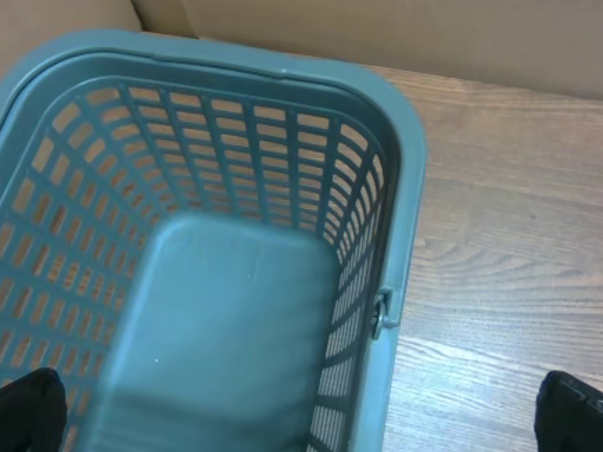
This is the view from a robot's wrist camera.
The basket at pixel (405,165) vs the surface at (40,158), which is nearer the lens? Tell me briefly.
Answer: The basket at pixel (405,165).
distance from camera to the surface at (589,81)? In millimetres, please. A rough figure will do. Tell me briefly.
Answer: About 606 mm.
Of the surface at (374,366) and the surface at (112,300), which is a longer way from the camera? Tell me briefly.
Answer: The surface at (112,300), I'd say.
Could you tell me how far apart the surface at (40,158) and the basket at pixel (405,165) really are? In millimetres, please. A rough figure will do. Tell me briefly.
Answer: About 283 mm, straight-line.
Find the depth of the surface at (126,139). In millimetres, please. A rough figure will do. Tell me briefly.
Answer: Close to 404 mm.
